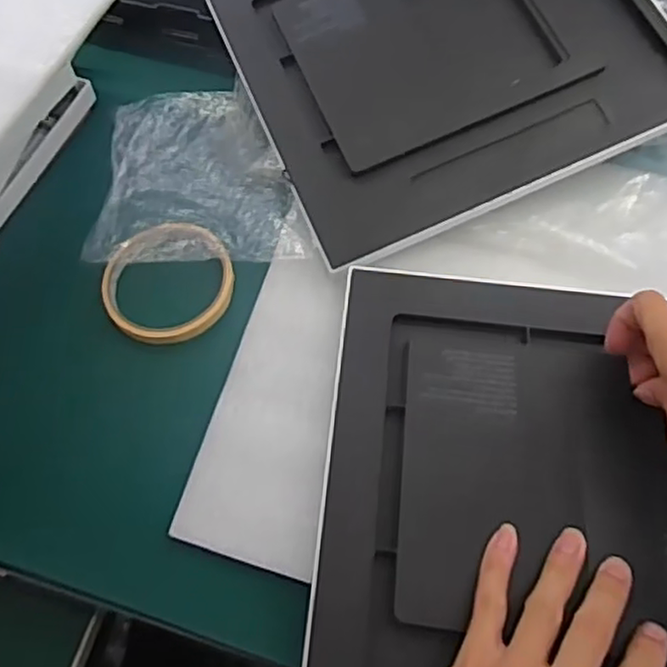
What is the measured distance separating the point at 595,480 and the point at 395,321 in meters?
0.140

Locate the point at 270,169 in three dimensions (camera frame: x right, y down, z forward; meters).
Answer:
(-0.049, -0.127, 0.495)

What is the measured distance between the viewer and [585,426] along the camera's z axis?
402 millimetres

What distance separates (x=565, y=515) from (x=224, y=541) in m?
0.186

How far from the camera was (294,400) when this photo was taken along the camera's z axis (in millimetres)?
427

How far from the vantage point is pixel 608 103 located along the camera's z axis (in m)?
0.457

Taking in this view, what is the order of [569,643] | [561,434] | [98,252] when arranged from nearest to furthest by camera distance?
[569,643] → [561,434] → [98,252]

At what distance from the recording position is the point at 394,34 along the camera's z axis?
1.539 ft

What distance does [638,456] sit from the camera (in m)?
0.400

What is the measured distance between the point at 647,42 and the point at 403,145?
194 millimetres

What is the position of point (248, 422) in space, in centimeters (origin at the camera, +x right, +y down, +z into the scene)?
(-5.2, 4.9, 42.4)

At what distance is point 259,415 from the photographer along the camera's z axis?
425 millimetres

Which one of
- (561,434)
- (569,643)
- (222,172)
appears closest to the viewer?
(569,643)

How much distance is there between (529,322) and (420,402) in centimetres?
8.9

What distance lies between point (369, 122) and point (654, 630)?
12.98 inches

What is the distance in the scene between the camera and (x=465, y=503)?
39.0 centimetres

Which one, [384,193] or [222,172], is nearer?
[384,193]

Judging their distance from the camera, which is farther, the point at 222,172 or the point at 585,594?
the point at 222,172

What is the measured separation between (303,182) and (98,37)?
22.5 cm

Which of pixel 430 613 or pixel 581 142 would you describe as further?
pixel 581 142

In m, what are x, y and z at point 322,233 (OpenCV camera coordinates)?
(-0.008, -0.070, 0.447)

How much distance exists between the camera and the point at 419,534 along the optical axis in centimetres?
38.2

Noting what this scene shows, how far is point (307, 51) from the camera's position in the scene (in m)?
0.463
